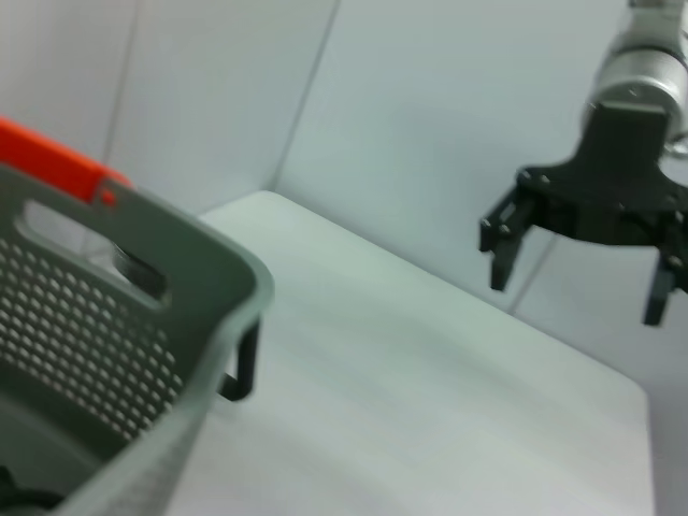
Say the depth of point (97, 270). In inches, please. Answer in JSON.
=> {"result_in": 16}
Which has the larger distance to the camera, point (307, 486) or point (345, 309)? Answer in JSON.
=> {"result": "point (345, 309)"}
Find the depth of point (643, 400). In inches, please. Answer in JSON.
=> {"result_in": 32}
